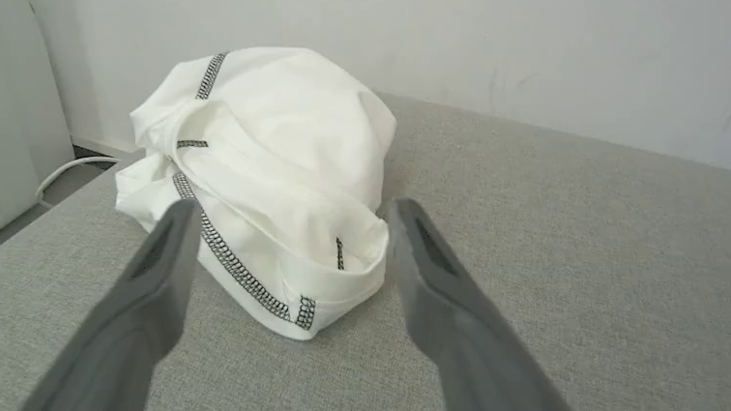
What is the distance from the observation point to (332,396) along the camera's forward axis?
0.23 meters

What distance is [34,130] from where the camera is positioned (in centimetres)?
81.6

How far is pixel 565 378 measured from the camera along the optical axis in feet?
0.79

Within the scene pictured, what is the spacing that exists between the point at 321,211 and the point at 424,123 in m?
0.23

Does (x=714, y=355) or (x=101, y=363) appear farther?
(x=714, y=355)

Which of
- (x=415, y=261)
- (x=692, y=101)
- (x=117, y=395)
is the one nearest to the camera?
(x=117, y=395)

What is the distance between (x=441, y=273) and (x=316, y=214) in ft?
0.50

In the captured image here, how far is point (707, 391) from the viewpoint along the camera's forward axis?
24.1 centimetres

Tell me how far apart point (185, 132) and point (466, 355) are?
0.24m

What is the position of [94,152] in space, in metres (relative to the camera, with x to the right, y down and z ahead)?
(-0.595, -0.112, 0.987)

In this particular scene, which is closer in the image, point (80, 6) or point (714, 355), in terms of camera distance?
point (714, 355)

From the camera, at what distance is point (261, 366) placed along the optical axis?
233 mm

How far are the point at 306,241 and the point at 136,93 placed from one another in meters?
0.76

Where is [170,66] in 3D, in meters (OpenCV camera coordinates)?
(-0.337, -0.238, 0.778)

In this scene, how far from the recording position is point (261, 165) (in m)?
0.25

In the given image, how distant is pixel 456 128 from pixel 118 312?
1.315ft

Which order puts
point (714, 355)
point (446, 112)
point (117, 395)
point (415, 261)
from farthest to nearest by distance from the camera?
point (446, 112)
point (714, 355)
point (415, 261)
point (117, 395)

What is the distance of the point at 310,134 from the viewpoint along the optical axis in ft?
0.92

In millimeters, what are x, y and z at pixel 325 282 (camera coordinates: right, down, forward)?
(-19, 35, 222)

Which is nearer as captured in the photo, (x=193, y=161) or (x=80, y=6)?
(x=193, y=161)

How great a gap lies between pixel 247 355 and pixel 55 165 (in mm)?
900

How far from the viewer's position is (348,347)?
0.24 meters

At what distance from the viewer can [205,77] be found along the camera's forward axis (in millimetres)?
310
